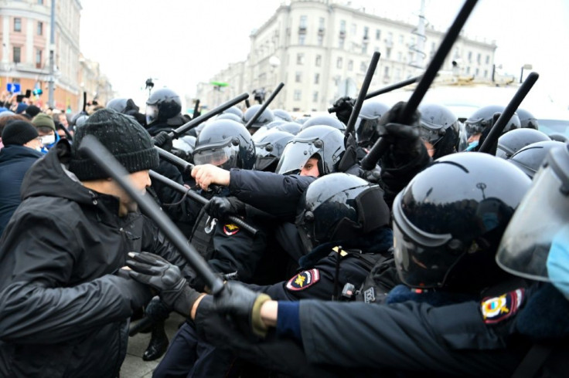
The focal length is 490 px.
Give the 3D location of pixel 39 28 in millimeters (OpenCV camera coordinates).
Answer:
(-31801, -20883, 64125)

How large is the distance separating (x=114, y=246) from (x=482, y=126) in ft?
13.0

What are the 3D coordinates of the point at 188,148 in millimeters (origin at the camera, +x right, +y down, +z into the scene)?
(-1078, -455, 5543)

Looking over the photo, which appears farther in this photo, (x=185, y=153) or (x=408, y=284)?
(x=185, y=153)

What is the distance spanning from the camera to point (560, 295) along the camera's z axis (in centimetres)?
129

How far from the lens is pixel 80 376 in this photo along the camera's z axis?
2211 mm

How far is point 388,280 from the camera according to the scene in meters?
2.17

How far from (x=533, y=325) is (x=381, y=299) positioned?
0.75m

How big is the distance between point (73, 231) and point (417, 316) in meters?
1.45

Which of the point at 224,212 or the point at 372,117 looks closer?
the point at 224,212

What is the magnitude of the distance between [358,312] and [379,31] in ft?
267

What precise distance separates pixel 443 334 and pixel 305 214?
4.35ft

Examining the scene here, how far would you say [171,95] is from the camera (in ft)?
19.6

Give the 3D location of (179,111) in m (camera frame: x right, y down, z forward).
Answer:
(-1.28, -0.95, 6.03)

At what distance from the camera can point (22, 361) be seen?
2105 millimetres

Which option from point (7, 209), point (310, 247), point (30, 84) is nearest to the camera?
point (310, 247)

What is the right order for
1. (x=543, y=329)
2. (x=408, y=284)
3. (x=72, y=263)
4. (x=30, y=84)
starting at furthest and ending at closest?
(x=30, y=84) → (x=72, y=263) → (x=408, y=284) → (x=543, y=329)

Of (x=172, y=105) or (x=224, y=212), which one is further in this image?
(x=172, y=105)

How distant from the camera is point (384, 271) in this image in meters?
2.21

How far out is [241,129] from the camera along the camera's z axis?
408 cm

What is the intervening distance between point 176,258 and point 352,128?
1.78 meters

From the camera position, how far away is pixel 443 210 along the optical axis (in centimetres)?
164

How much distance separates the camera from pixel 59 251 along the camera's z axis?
2.04 m
